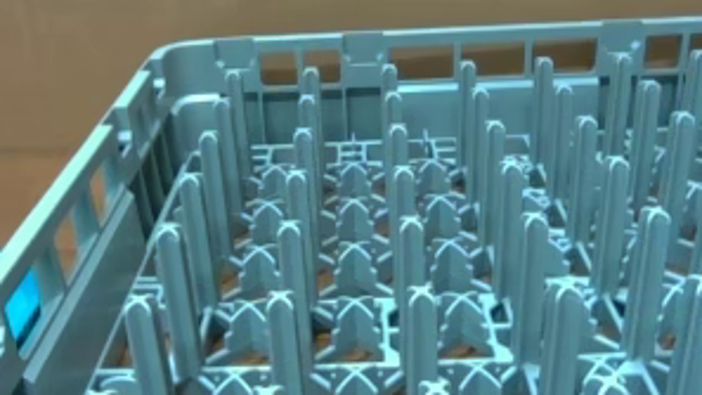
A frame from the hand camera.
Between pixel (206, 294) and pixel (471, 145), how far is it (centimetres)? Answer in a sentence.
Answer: As the crow flies, pixel (471, 145) to pixel (206, 294) is 20.9 centimetres.
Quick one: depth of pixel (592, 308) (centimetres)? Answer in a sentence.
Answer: Pixel (592, 308) lies at roughly 40.0 centimetres from the camera.
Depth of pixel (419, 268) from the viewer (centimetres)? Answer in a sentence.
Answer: In camera coordinates, pixel (419, 268) has a depth of 39.2 centimetres.
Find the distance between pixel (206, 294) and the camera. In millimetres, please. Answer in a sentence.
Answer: The range from the camera to pixel (206, 294) is 408 millimetres.
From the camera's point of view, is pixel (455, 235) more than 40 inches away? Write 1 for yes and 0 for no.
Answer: 0
